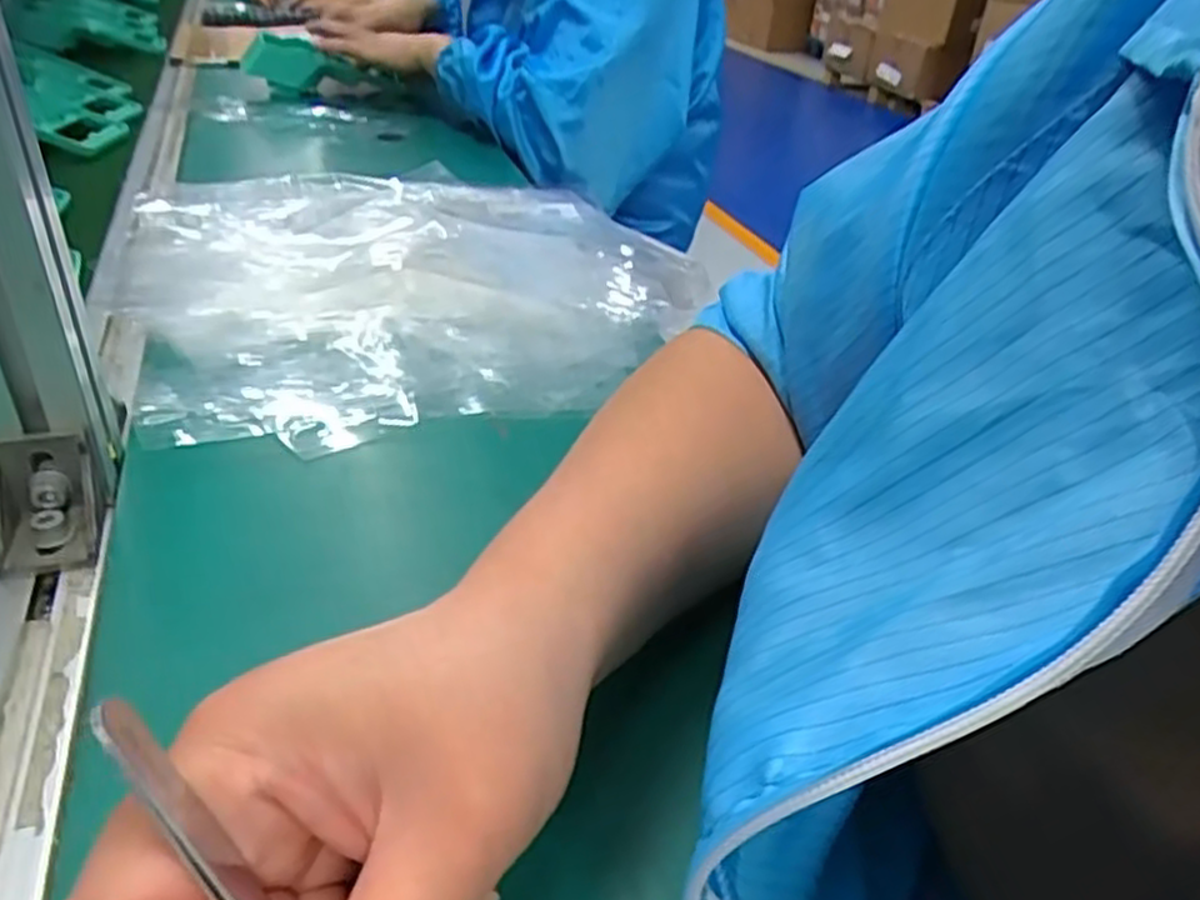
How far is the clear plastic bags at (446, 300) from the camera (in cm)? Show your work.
Edges: (113, 300), (705, 300)
True size ≈ 40.1 cm
Apparent size = 705 - 113 = 592 px
Focal length ≈ 870 px
Distance = focal length · true size / apparent size = 870 · 40.1 / 592 = 58.9 cm
